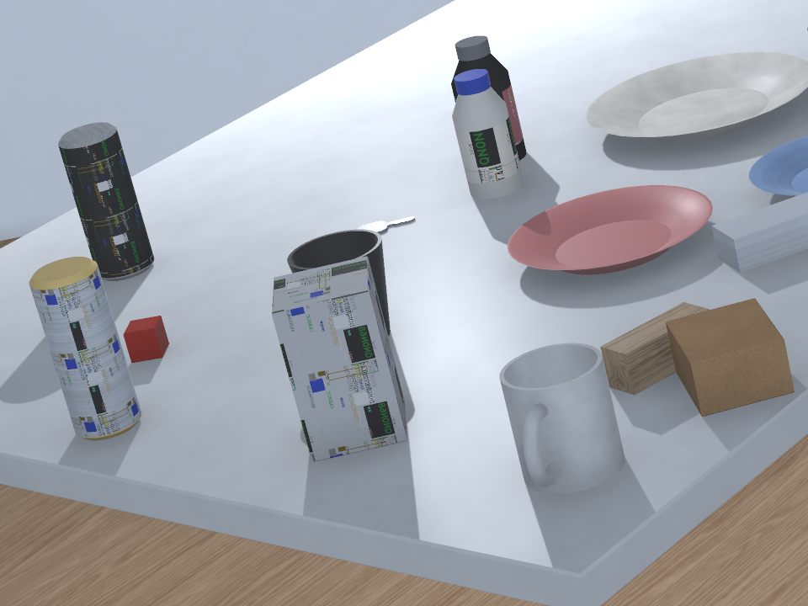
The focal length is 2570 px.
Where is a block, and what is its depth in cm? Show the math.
Position in the image: (643, 353)
Endpoints: (645, 322), (673, 373)
Span in the image = sqrt((673 - 645)^2 + (373 - 322)^2) = 58 px
True span: about 4.2 cm
Distance from the camera = focal length * true span / span in the image = 2570 * 4.2 / 58 = 186.1 cm
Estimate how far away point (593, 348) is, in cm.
170.7
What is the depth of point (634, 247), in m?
2.057
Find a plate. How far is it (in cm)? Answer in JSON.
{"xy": [699, 97], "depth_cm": 235.9}
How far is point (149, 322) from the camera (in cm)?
208.8
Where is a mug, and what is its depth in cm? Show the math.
Position in the image: (562, 418)
Endpoints: (546, 346), (580, 491)
Span in the image = sqrt((580 - 546)^2 + (491 - 346)^2) = 149 px
True span: about 10.4 cm
Distance from the camera = focal length * true span / span in the image = 2570 * 10.4 / 149 = 179.4 cm
